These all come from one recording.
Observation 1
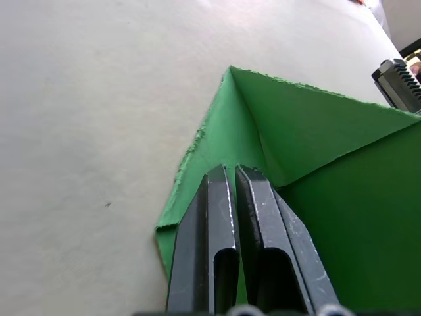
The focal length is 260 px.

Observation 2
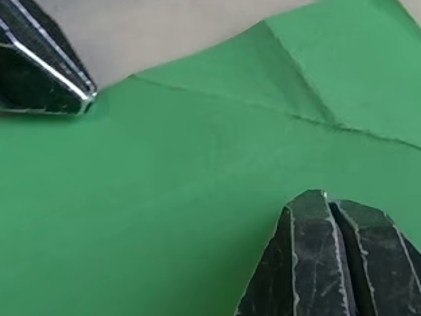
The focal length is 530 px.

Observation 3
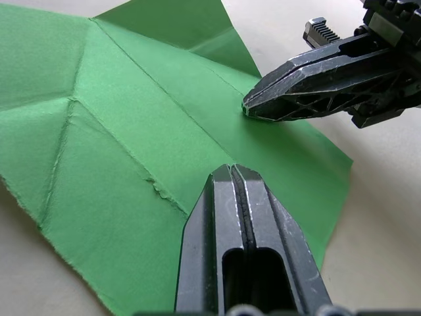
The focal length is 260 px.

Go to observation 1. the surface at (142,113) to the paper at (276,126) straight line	6 centimeters
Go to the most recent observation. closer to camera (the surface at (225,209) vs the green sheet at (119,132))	the surface at (225,209)
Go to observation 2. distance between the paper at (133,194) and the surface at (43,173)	2 centimeters
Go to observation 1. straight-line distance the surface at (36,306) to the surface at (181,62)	11 centimeters
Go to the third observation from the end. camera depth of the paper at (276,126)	12 centimeters
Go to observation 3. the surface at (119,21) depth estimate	13 centimeters
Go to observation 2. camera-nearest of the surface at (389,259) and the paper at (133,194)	the surface at (389,259)
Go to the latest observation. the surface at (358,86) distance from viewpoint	11 centimeters
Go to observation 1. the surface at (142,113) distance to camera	11 centimeters
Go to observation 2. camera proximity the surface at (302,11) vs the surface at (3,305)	the surface at (3,305)
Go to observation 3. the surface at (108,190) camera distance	8 centimeters
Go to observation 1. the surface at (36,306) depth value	7 centimeters
